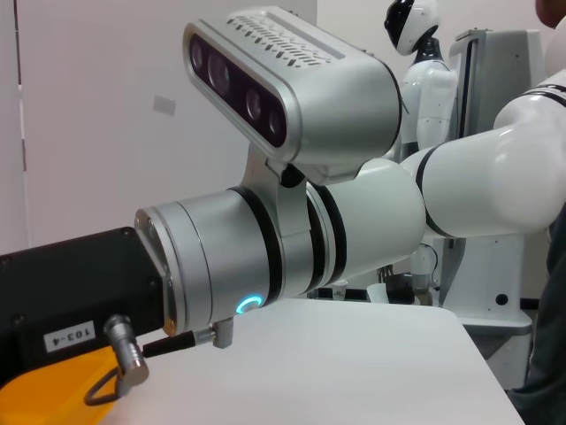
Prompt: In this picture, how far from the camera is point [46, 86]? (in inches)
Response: 29.2 in

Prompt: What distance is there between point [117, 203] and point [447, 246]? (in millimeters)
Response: 1495 mm

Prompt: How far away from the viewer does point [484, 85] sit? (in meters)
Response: 1.889 m

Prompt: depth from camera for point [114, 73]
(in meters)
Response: 0.736 m

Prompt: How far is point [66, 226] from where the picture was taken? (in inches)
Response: 30.5 in

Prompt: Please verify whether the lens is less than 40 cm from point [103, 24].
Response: nope

